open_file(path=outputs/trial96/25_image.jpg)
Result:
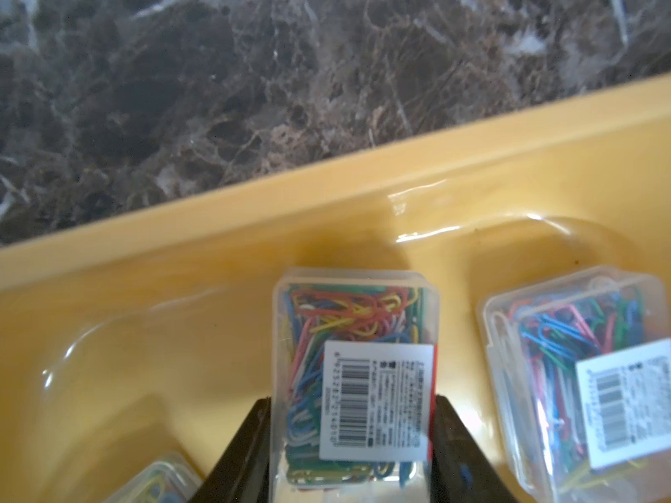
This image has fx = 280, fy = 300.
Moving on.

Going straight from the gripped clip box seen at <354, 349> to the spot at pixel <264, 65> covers 99 millimeters.
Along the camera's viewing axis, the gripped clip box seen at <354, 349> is 79 millimeters out.
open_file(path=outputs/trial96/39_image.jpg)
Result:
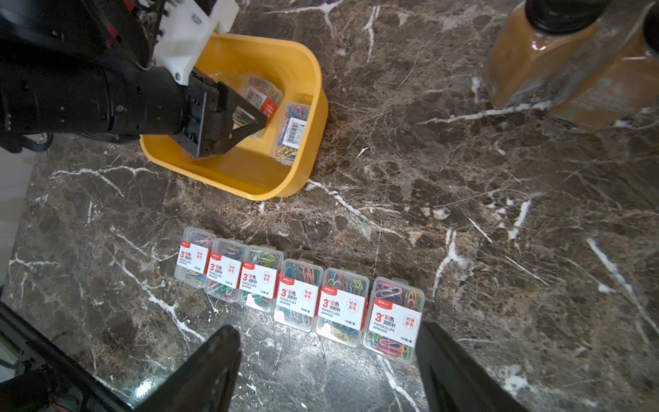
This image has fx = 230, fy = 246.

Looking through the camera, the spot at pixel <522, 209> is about 227 millimeters away.
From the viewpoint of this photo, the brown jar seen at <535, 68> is 177 millimeters away.
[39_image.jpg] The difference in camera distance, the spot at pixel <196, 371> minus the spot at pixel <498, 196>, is -165 millimeters.
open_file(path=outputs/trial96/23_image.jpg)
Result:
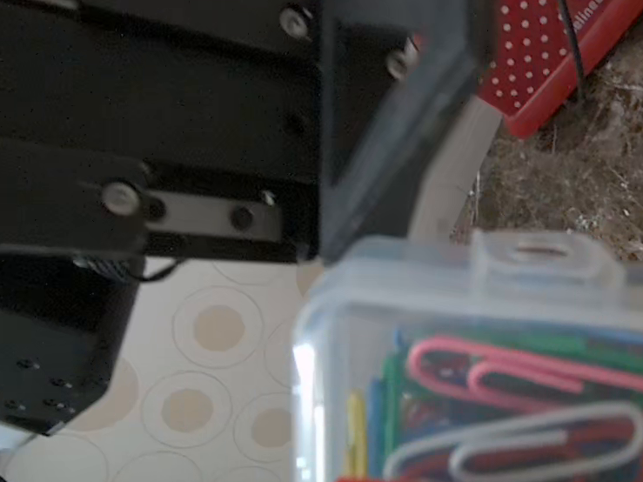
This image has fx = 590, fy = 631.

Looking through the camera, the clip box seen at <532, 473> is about 56 millimeters away.
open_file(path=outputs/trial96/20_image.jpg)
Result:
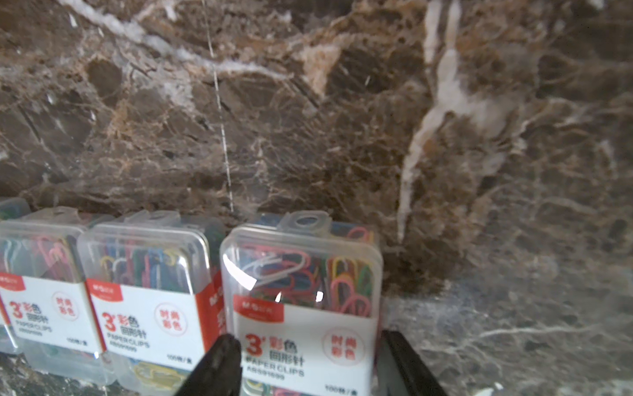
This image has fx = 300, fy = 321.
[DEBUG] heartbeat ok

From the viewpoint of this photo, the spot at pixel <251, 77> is 98 millimeters away.
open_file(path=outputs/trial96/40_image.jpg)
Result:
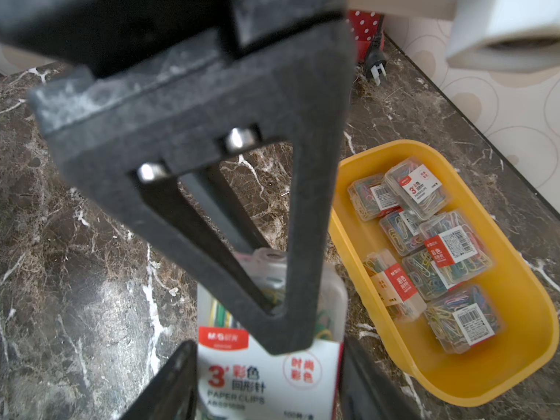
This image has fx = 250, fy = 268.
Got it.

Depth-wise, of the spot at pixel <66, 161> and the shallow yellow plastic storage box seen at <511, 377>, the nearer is the spot at pixel <66, 161>.
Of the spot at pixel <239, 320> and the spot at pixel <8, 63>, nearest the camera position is the spot at pixel <239, 320>.
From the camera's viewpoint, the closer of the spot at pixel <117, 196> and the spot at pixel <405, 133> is the spot at pixel <117, 196>.
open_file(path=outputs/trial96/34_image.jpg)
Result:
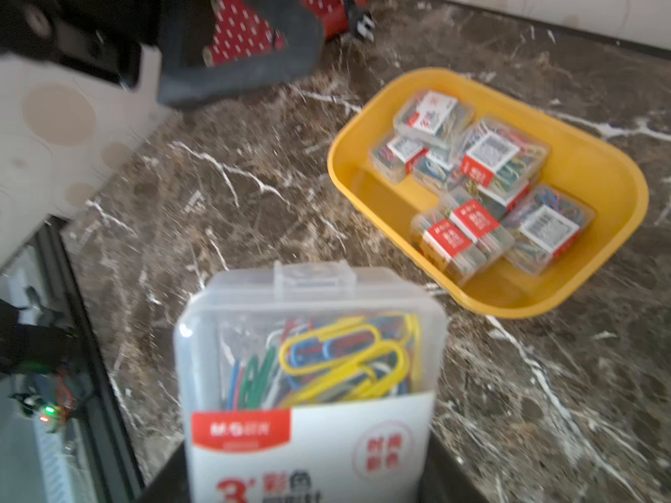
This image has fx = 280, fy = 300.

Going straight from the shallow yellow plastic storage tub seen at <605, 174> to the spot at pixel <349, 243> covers 228 millimeters.
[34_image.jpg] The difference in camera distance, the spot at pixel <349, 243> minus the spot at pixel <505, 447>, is 96 millimeters.
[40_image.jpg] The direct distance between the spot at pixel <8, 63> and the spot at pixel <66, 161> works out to 626 millimeters.
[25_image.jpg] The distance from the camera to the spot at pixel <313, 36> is 105 millimeters.
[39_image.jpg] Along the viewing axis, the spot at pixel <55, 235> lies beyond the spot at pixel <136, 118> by 266 millimeters.
